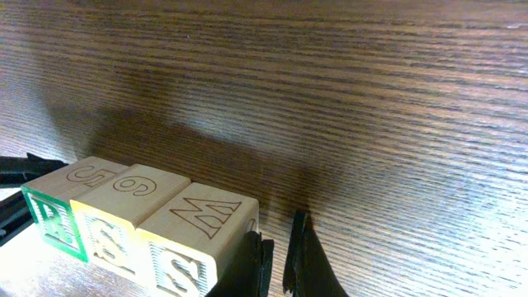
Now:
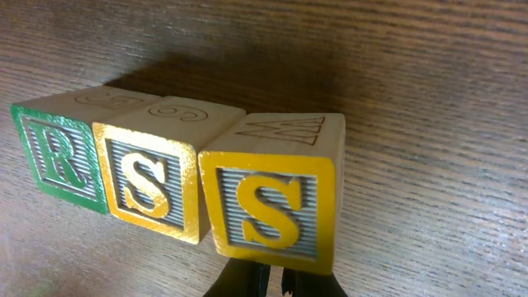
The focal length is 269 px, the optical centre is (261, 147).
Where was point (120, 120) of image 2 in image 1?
[89, 197]
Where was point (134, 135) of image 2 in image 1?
[95, 211]
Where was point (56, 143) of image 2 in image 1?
[51, 213]
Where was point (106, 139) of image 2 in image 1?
[80, 212]
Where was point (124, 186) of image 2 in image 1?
[94, 242]
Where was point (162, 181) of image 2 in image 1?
[118, 241]
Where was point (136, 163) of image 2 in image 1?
[100, 229]
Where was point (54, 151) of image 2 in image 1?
[50, 217]
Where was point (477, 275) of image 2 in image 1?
out of view
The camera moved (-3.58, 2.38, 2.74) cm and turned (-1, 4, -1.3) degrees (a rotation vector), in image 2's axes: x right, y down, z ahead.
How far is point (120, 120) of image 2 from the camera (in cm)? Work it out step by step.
Same point in image 1: (89, 197)
Lens distortion: small
Without the rotation = (89, 197) rotated by (1, -4, 1.3) degrees = (61, 190)
Parallax in y = 190 − 120 = 70 px
Pixels from centre = 190 − 147 = 43 px
Depth = (focal length × move down − pixels from centre × move ahead) ÷ parallax = (269 × 2.38 − 43 × 2.74) ÷ 70 = (640.22 − 117.82) ÷ 70 = 522.4 ÷ 70 = 7.5 cm
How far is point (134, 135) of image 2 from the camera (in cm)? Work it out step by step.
Same point in image 1: (95, 211)
Lens distortion: small
Without the rotation = (95, 211) rotated by (1, -4, 1.3) degrees = (67, 205)
Parallax in y = 205 − 135 = 70 px
Pixels from centre = 205 − 147 = 58 px
Depth = (focal length × move down − pixels from centre × move ahead) ÷ parallax = (269 × 2.38 − 58 × 2.74) ÷ 70 = (640.22 − 158.92) ÷ 70 = 481.3 ÷ 70 = 6.9 cm
